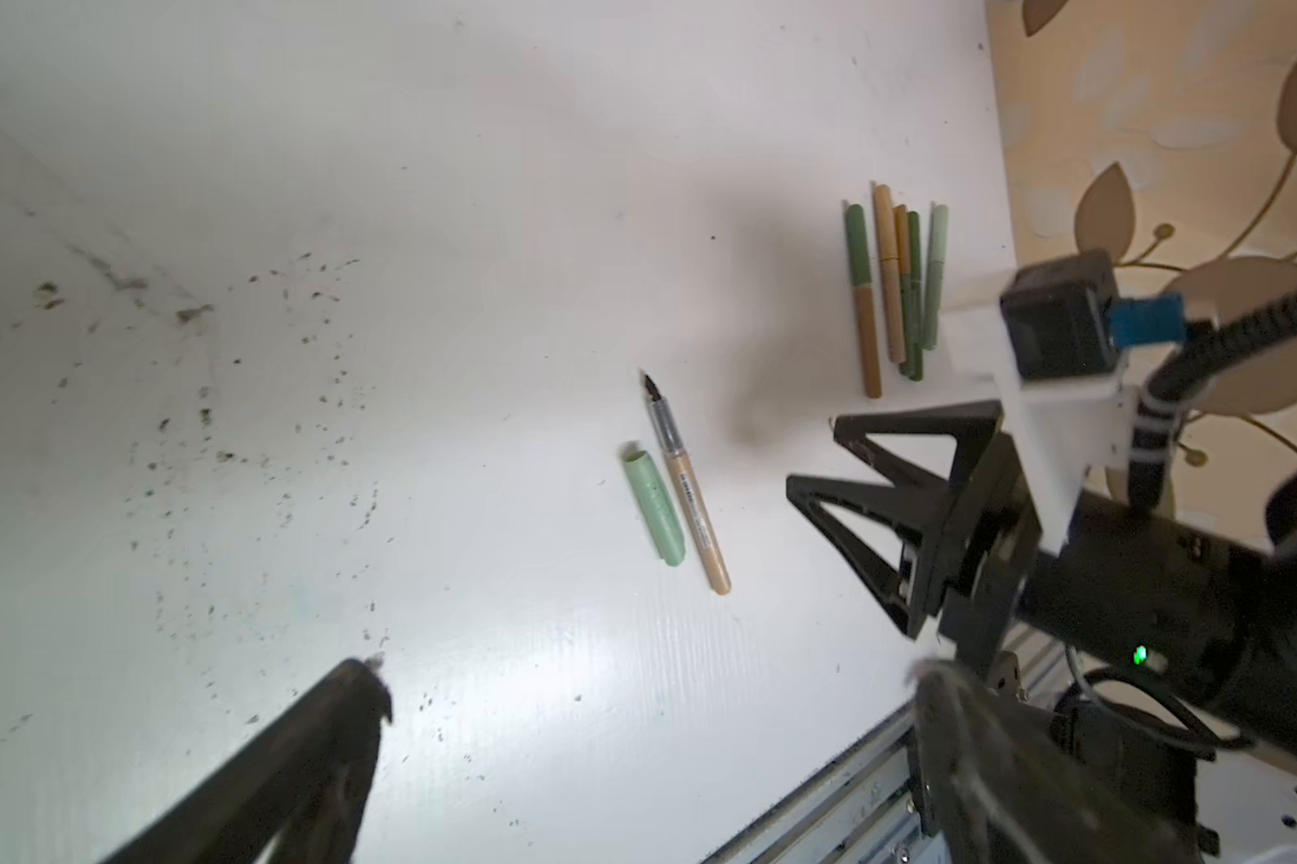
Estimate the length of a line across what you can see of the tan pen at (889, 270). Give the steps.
Physical size: about 14.1 cm
Opposite edges: (881, 185), (899, 364)
Apparent size = sqrt((899 - 881)^2 + (364 - 185)^2) = 180 px
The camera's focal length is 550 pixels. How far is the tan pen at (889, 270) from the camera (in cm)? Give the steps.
Distance = focal length * physical size / apparent size = 550 * 14.1 / 180 = 43.1 cm
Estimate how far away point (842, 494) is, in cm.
24.1
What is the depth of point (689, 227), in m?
0.325
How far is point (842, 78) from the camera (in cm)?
45.2
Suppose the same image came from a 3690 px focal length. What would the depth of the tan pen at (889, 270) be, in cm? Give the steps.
Distance = focal length * physical size / apparent size = 3690 * 14.1 / 180 = 289.1 cm
